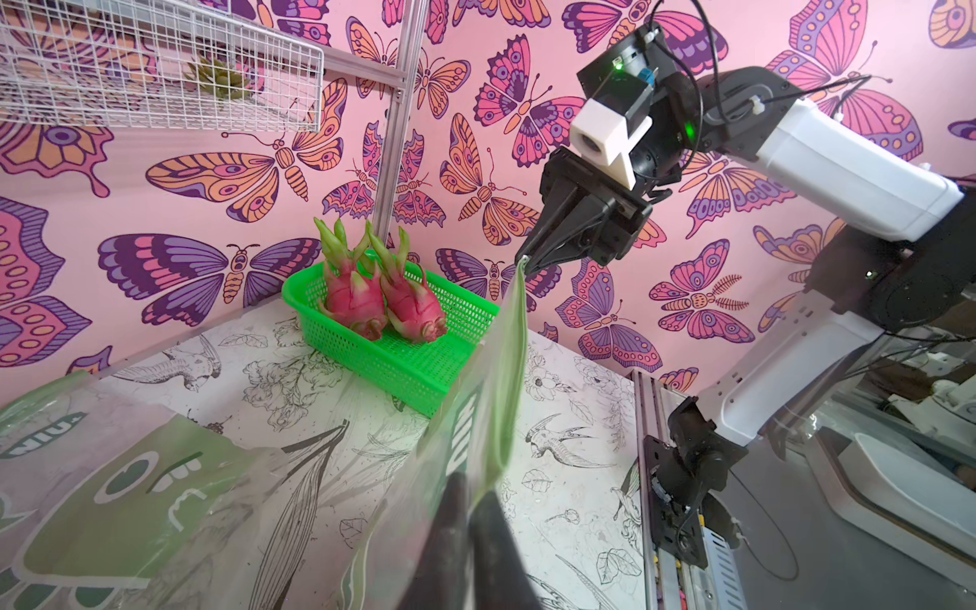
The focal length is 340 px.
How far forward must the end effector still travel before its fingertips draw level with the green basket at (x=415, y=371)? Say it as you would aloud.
thirty-one centimetres
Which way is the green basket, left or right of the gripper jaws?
left
